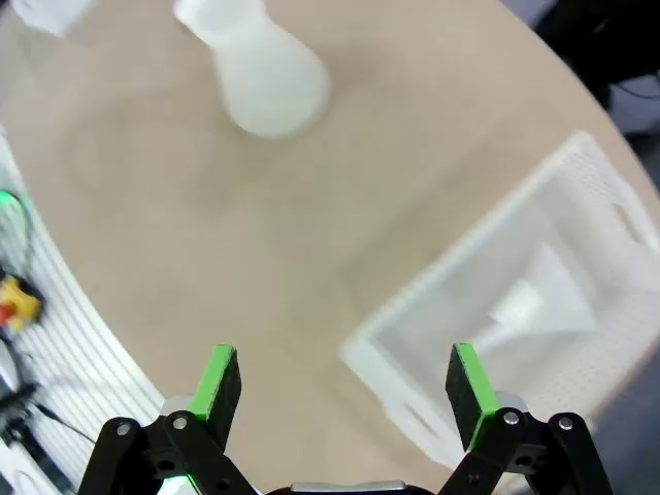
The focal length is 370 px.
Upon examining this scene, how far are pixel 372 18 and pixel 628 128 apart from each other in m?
1.408

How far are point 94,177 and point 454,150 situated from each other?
16.50 inches

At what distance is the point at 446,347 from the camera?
365mm

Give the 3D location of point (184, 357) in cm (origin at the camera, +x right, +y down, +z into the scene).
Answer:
(-16.6, 11.6, 38.8)

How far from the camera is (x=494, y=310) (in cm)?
35.9

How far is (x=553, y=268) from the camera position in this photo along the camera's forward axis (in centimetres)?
35.2

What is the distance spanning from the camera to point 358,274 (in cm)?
36.8

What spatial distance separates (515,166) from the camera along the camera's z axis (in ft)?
1.148

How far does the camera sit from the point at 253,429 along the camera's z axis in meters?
0.385

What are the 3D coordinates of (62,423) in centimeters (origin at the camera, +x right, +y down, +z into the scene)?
(-55.5, 34.9, 57.2)

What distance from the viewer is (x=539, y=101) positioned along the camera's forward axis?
1.128 ft

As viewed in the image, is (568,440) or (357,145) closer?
(568,440)

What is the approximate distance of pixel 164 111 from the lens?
380 millimetres

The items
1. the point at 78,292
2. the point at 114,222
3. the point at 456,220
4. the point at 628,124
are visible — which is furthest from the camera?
the point at 628,124

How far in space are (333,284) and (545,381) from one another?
0.265 metres

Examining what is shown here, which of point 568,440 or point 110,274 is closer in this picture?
point 568,440

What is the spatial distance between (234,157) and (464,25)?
0.971ft

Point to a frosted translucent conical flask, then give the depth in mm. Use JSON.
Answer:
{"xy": [269, 76], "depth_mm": 269}
